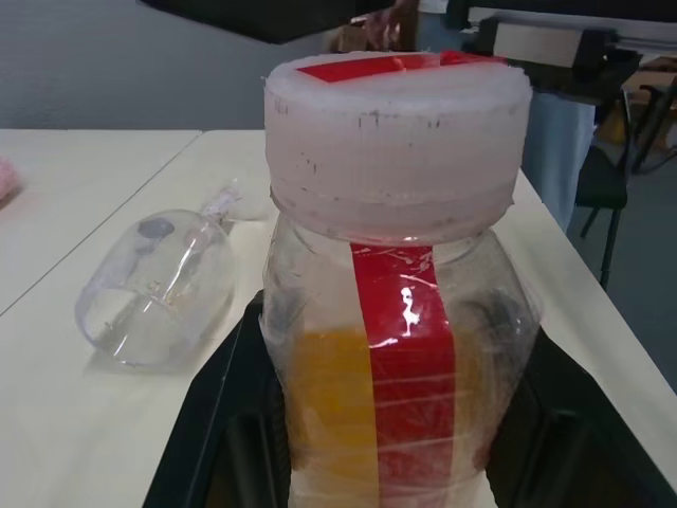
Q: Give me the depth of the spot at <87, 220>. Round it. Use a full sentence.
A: The depth of the spot at <87, 220> is 38 centimetres.
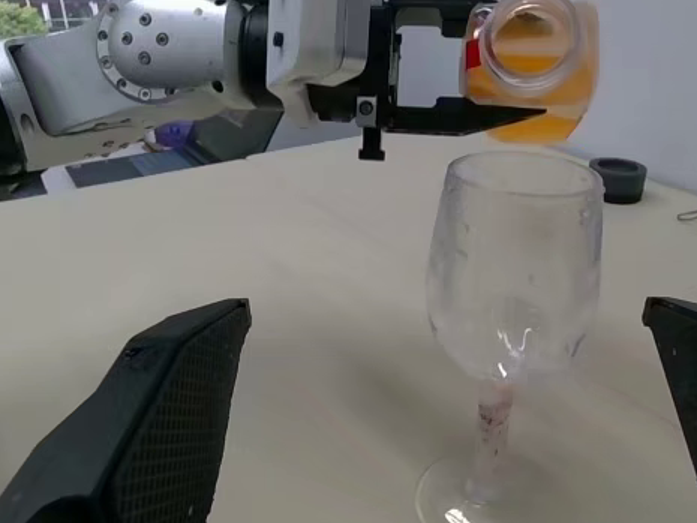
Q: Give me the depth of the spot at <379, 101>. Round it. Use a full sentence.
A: The depth of the spot at <379, 101> is 27 centimetres.
